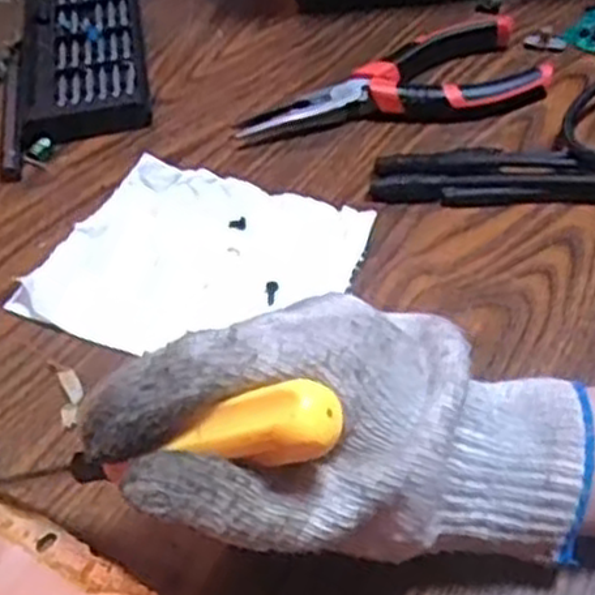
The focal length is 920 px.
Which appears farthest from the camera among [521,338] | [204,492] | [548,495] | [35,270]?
[35,270]

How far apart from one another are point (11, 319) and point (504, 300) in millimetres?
205

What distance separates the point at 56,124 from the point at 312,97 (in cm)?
12.8

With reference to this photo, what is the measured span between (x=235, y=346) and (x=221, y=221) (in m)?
0.180

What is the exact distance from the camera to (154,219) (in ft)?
1.402

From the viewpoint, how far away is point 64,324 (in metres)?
0.392

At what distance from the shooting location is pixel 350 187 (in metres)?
0.429

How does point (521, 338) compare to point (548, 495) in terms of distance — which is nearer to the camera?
point (548, 495)

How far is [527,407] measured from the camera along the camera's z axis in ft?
0.932

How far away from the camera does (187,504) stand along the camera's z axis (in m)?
0.243

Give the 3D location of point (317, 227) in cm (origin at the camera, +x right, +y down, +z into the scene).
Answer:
(1.0, -3.1, 41.1)

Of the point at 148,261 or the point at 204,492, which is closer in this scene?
the point at 204,492

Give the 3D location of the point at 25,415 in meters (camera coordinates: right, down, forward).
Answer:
(-0.103, 0.045, 0.362)

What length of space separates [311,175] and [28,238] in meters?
0.132

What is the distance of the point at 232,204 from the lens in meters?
0.427

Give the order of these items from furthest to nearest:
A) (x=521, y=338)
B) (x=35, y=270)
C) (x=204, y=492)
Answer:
(x=35, y=270) > (x=521, y=338) > (x=204, y=492)

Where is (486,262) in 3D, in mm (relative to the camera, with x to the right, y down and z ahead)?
(81, -15, 388)

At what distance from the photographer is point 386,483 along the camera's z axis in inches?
9.79

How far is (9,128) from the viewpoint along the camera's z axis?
0.478m

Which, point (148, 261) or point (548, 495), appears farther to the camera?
point (148, 261)

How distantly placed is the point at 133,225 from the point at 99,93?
0.095 metres

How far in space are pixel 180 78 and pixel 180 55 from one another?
0.063 ft

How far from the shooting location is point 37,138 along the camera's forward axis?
47.4 cm
